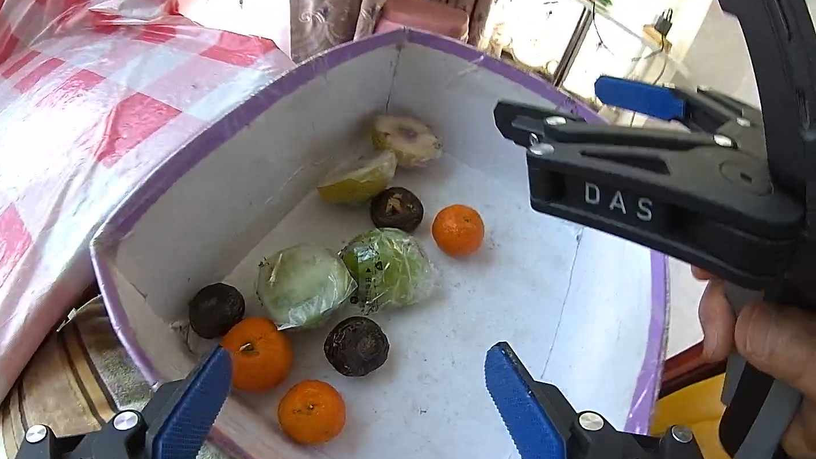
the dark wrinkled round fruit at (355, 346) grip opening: 1.5 inches.
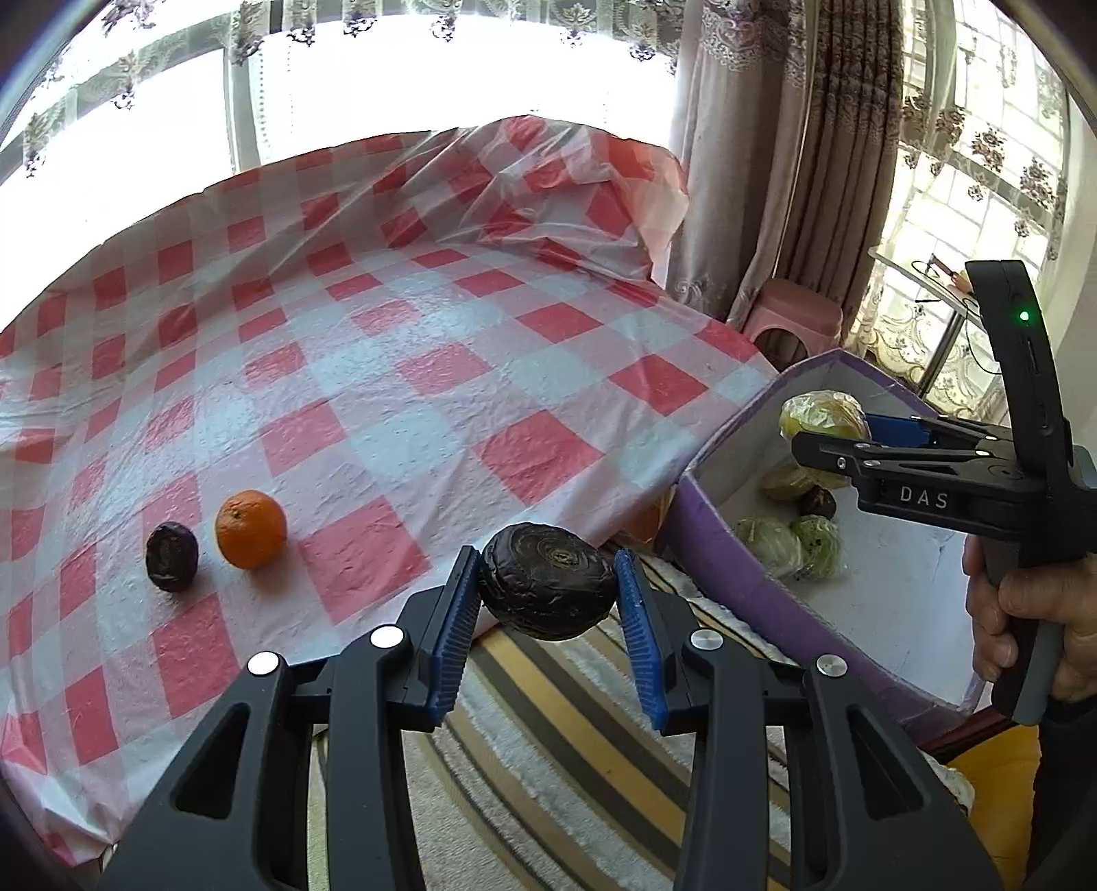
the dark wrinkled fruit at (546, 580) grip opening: 1.5 inches.
